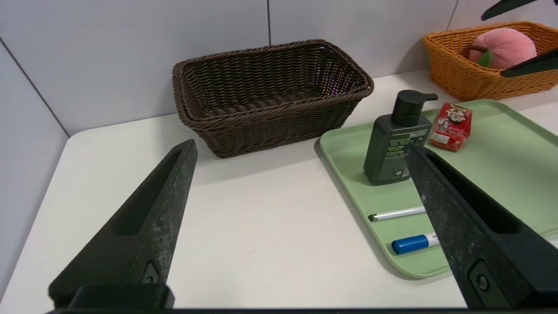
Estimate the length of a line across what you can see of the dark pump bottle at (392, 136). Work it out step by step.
Physical size ≈ 6.6 cm
Opposite edges: (372, 131), (423, 144)
Size in the image = √((423 − 372)² + (144 − 131)²) = 53 px
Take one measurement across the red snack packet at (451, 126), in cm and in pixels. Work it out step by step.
Physical size ≈ 6.1 cm
Opposite edges: (434, 122), (470, 132)
Size in the image = √((470 − 434)² + (132 − 122)²) = 37 px
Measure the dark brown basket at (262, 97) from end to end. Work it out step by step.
Physical size ≈ 29.0 cm
Opposite edges: (178, 114), (368, 76)
Size in the image = √((368 − 178)² + (114 − 76)²) = 194 px
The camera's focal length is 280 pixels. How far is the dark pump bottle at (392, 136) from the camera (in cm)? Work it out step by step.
Depth = focal length × physical size / size in the image = 280 × 6.6 / 53 = 34.9 cm
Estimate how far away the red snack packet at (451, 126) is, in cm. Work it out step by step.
Depth = focal length × physical size / size in the image = 280 × 6.1 / 37 = 46.2 cm
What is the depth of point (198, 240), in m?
0.352
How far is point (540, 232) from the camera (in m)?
0.341
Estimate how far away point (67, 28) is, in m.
0.415
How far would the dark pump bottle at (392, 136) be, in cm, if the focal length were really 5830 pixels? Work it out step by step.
Depth = focal length × physical size / size in the image = 5830 × 6.6 / 53 = 726.0 cm
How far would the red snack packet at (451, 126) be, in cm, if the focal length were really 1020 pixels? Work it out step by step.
Depth = focal length × physical size / size in the image = 1020 × 6.1 / 37 = 168.2 cm
